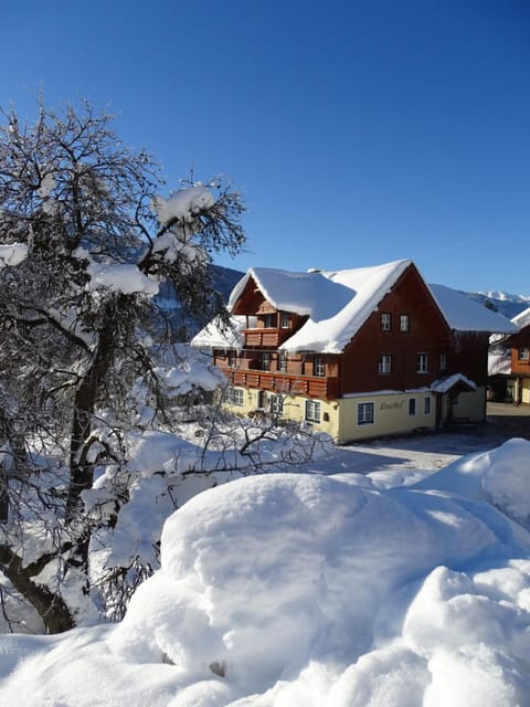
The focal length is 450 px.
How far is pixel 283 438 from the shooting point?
23.5ft

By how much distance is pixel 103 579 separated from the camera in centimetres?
655

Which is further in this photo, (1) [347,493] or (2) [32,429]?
(2) [32,429]

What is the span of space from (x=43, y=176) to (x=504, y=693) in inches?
308

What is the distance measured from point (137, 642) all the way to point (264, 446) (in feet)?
15.1

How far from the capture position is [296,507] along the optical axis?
299 centimetres

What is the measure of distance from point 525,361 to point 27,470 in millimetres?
33713

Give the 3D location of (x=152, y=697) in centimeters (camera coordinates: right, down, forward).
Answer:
(-58, 179, 235)

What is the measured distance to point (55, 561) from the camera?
7.02 meters

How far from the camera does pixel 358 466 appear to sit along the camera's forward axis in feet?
56.7

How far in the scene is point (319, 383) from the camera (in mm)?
21375

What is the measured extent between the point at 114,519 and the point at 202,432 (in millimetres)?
2069

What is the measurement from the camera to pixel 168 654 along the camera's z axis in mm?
2600

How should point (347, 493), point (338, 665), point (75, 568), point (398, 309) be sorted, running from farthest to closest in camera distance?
point (398, 309), point (75, 568), point (347, 493), point (338, 665)

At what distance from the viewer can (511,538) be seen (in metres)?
3.45

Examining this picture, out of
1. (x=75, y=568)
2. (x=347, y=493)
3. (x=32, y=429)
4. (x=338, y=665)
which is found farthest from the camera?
(x=75, y=568)

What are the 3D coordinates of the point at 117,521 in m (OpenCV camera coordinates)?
(-1.96, 2.24, 6.02)

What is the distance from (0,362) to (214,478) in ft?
12.4

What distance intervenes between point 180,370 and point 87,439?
317 cm

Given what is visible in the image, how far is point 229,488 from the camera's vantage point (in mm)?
3244

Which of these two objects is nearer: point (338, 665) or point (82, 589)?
point (338, 665)

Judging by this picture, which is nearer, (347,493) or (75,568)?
(347,493)

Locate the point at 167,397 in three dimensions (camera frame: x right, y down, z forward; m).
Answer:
(-1.86, 0.83, 8.59)
